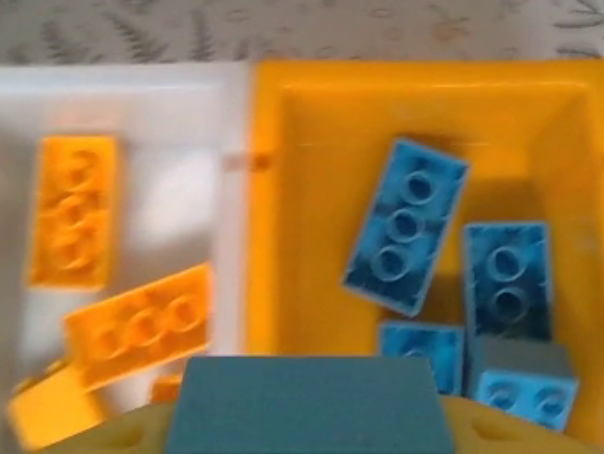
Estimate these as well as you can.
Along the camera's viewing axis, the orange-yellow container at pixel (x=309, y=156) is 299 mm out.
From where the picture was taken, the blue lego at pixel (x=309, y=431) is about 79 mm away.
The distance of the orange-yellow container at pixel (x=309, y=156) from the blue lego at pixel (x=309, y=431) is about 226 mm.
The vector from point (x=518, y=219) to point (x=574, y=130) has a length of 63 mm.
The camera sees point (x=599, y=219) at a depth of 222 mm.
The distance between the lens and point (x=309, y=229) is 296 mm.
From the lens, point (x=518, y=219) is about 292 mm away.
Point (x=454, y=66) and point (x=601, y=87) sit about 48 mm from each other.
